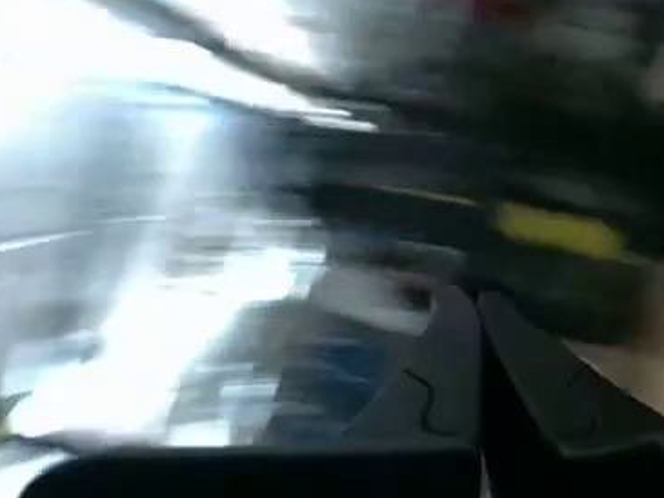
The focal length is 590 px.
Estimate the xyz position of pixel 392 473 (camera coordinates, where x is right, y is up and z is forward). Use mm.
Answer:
(4, -13, 36)

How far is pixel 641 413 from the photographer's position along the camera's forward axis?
0.200 feet

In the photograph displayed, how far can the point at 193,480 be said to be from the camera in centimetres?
3.8

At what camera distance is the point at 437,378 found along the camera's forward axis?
71mm

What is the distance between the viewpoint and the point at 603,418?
0.197 ft

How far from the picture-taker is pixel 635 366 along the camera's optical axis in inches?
21.23

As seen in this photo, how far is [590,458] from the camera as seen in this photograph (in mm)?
53

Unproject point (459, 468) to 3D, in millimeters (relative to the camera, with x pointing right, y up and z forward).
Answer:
(8, -13, 35)

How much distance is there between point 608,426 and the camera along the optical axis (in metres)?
0.058

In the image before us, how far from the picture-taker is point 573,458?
0.055m

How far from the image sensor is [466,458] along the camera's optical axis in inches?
1.41

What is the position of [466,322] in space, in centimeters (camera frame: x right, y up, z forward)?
(2.1, -1.1, 8.9)
